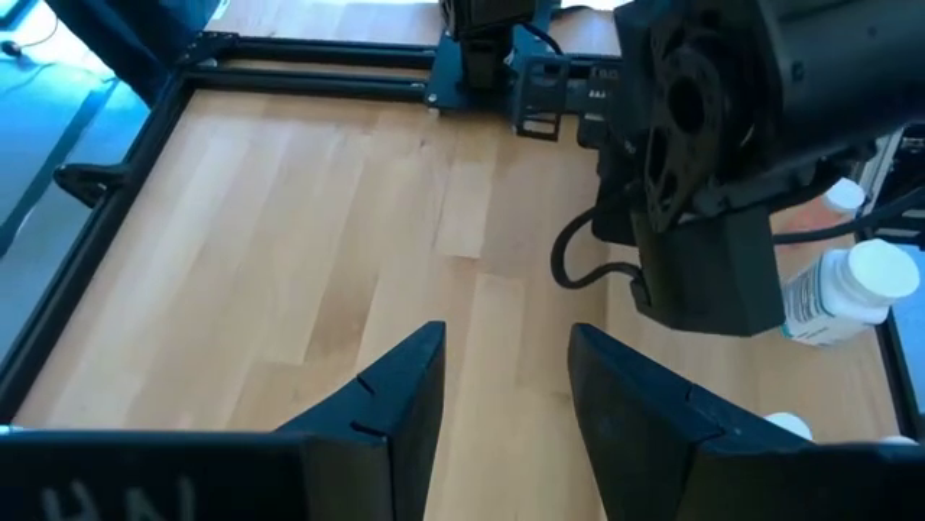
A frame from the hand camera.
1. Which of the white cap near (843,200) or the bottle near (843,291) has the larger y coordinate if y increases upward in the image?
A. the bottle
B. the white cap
B
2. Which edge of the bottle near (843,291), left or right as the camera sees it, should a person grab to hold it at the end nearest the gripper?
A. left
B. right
A
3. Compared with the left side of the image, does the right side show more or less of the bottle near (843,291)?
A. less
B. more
B
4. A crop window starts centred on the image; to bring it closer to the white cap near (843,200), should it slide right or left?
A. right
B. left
A
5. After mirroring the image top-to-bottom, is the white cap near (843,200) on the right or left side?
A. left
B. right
B
